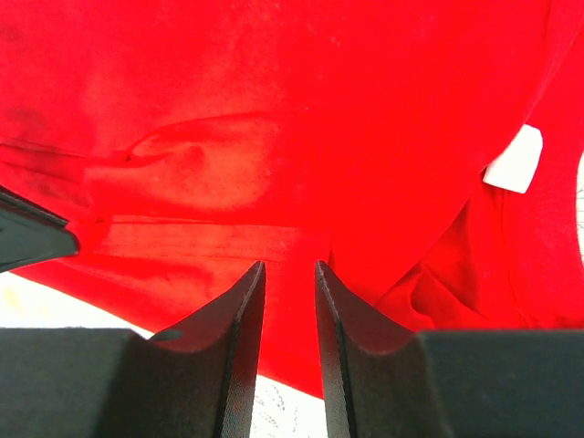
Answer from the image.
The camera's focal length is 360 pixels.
Aligning the TCP with the red cloth at pixel [205, 139] requires a shift to the left.
Relative to the jaws, the side-to-side position of the small white label at pixel [512, 171] is 9.0 centimeters right.
Along the tool axis, the red cloth at pixel [205, 139] sits beyond the tool tip by 7.7 centimeters.
The small white label at pixel [512, 171] appears at a camera distance of 14.3 centimeters.
